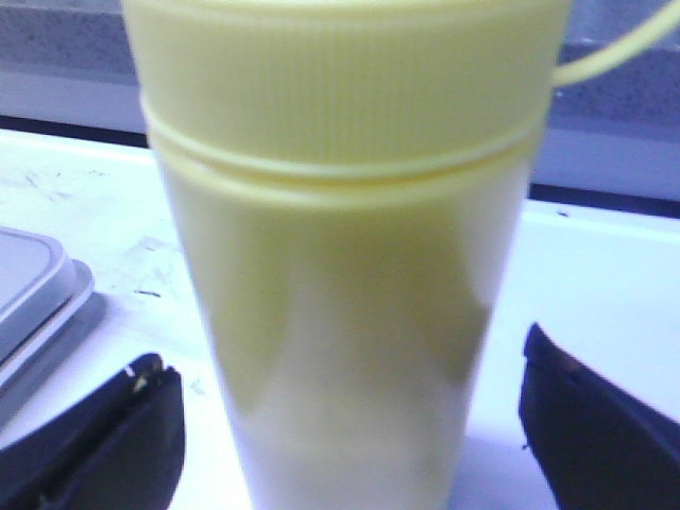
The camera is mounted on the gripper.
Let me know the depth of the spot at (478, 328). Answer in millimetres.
About 116 mm from the camera.

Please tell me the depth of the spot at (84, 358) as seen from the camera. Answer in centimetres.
Roughly 22.8 cm.

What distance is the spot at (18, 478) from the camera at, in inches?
Somewhere near 2.7 in.

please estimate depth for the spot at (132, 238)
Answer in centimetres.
Maybe 29.6 cm.

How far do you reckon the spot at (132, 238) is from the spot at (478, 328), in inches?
About 9.2 in.

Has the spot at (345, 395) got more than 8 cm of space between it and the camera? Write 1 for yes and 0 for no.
1

